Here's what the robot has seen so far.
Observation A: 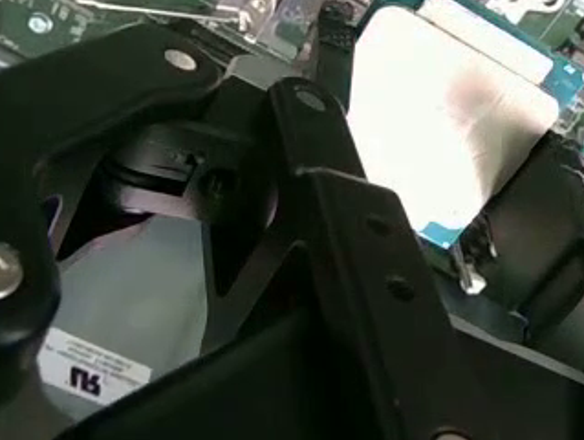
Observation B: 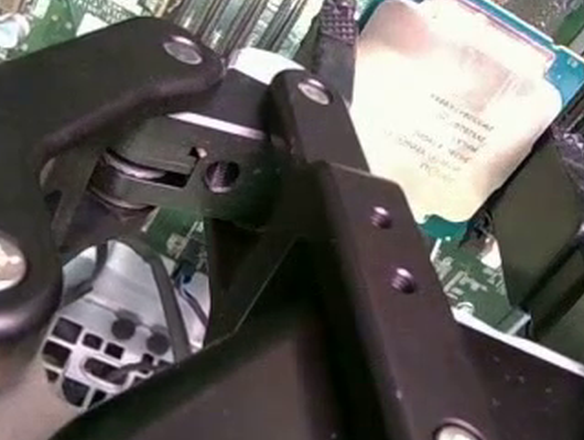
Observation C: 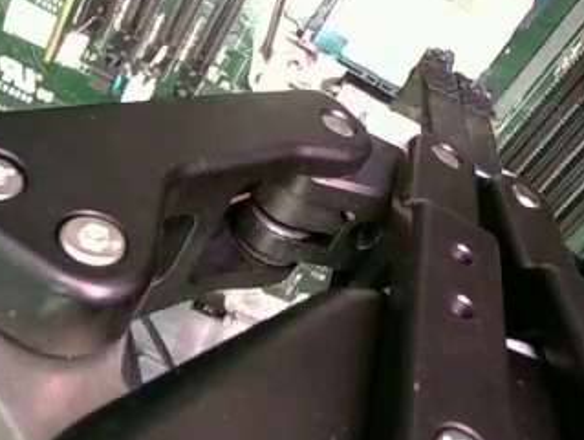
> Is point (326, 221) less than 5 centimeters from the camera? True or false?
False
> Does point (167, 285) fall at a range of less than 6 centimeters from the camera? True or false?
False
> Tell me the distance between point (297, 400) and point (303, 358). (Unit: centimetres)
0.6
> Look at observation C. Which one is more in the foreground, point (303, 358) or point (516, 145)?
point (303, 358)
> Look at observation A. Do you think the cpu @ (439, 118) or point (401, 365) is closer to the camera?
point (401, 365)
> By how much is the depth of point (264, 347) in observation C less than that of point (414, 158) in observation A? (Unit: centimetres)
7.5
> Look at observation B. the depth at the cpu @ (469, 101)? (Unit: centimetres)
13.9
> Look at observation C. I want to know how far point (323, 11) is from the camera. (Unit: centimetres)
19.5
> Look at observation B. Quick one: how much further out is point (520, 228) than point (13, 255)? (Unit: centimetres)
7.4
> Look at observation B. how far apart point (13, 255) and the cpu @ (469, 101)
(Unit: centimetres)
9.7
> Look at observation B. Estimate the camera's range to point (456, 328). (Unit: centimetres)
7.5
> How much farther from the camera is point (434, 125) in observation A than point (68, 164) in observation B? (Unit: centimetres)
5.9
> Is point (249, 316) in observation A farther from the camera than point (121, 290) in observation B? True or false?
False
